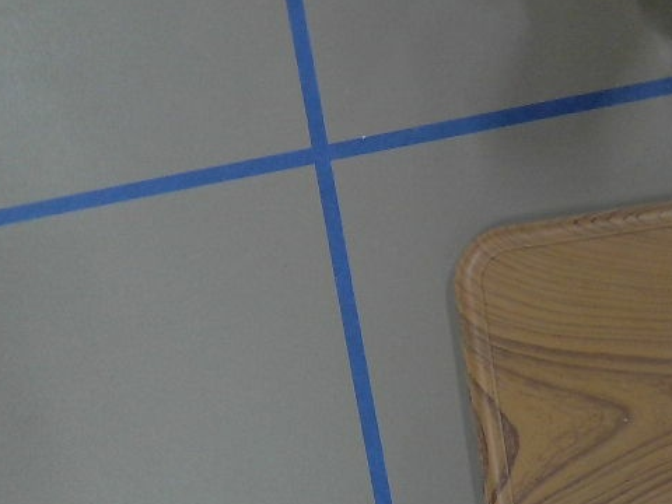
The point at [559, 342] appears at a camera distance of 363 mm.
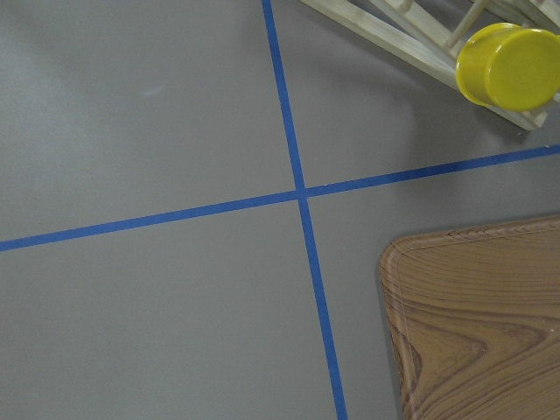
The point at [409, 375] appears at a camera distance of 388 mm.
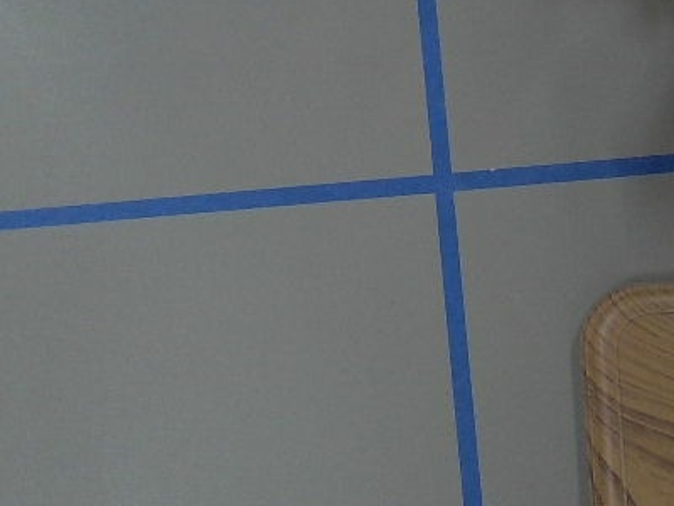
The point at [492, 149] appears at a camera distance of 413 mm.
